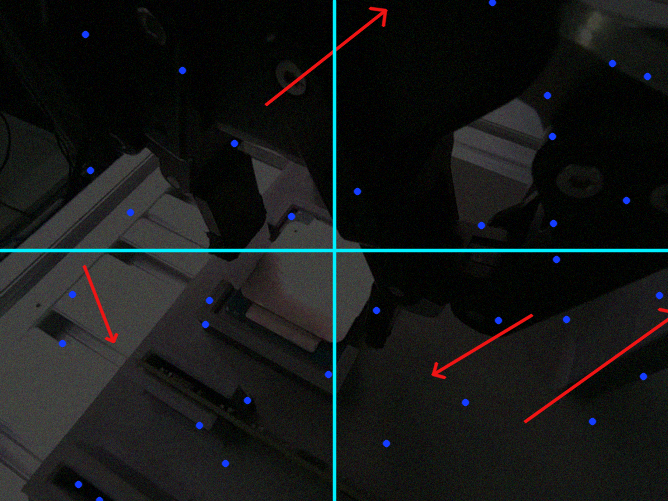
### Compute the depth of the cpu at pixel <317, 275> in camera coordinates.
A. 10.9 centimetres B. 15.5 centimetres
B

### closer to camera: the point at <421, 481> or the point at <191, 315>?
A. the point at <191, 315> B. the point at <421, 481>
B

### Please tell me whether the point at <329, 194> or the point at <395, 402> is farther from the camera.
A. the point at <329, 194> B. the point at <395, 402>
B

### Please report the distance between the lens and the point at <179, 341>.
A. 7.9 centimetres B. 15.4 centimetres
B

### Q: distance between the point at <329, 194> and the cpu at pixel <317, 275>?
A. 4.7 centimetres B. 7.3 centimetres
B

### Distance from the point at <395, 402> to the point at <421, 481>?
2.6 centimetres

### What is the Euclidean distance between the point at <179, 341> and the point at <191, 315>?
1.1 centimetres

